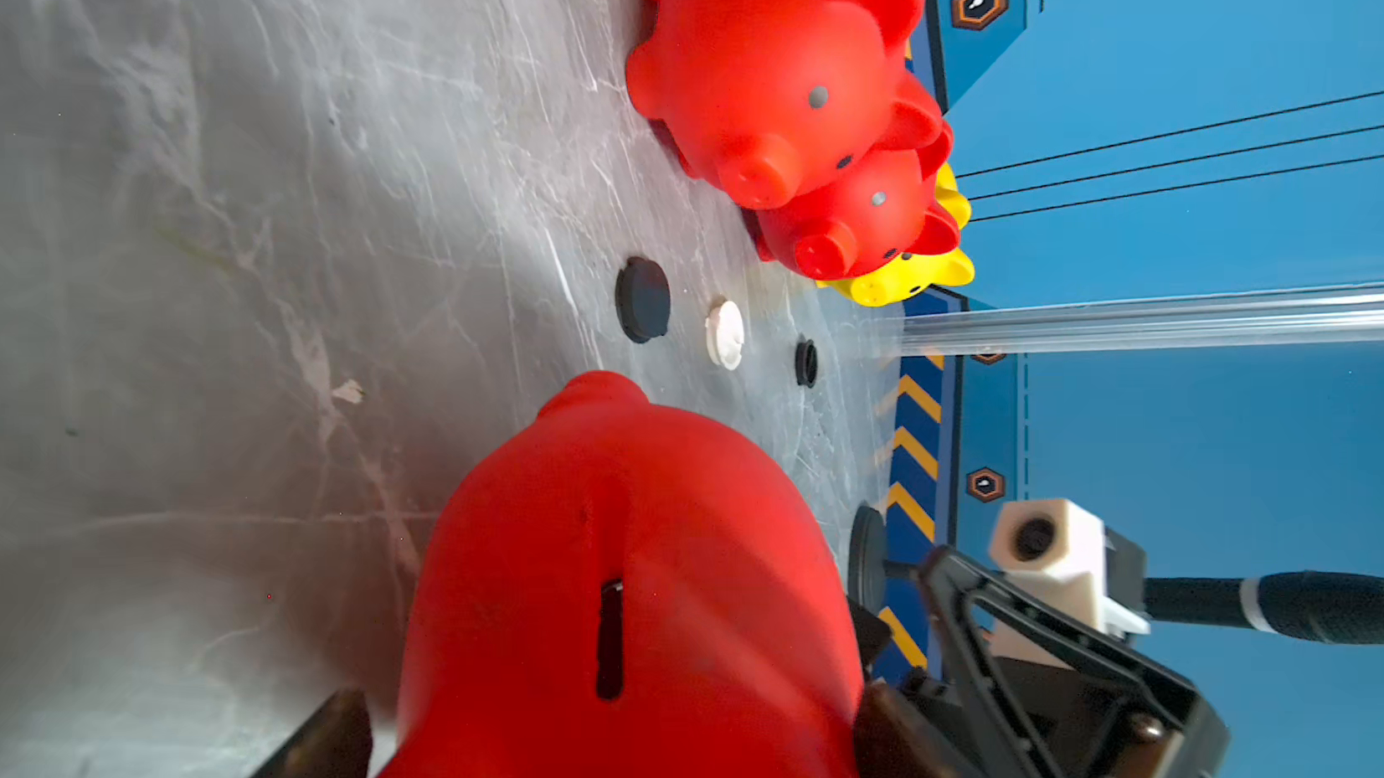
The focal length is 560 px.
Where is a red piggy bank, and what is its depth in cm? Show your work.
Position in the image: (777, 83)
Edge pixels: (626, 71), (907, 36)
Size in the image = √((907 - 626)² + (71 - 36)²) = 283 px
Physical size ≈ 10.7 cm
Depth = focal length × physical size / size in the image = 560 × 10.7 / 283 = 21.2 cm
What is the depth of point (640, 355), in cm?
25.4
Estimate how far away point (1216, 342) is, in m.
0.686
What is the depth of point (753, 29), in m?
0.198
